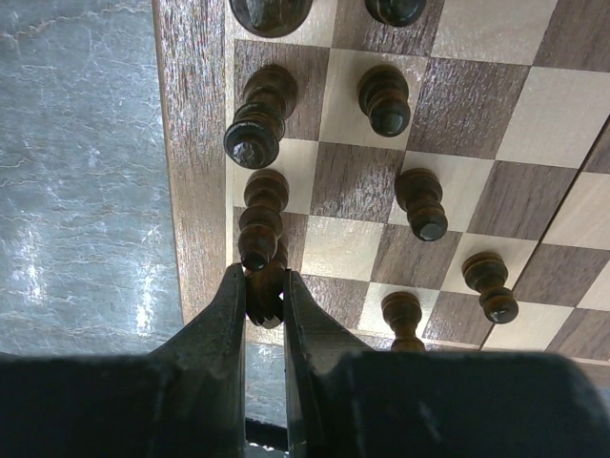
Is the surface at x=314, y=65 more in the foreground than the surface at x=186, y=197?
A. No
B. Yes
B
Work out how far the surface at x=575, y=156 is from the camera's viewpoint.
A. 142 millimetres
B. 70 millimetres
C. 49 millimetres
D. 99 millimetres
A
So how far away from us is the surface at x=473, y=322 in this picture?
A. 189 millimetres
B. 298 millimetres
A
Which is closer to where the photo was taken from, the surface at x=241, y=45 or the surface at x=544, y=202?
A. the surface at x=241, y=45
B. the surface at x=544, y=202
A
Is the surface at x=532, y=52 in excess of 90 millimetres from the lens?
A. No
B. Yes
B
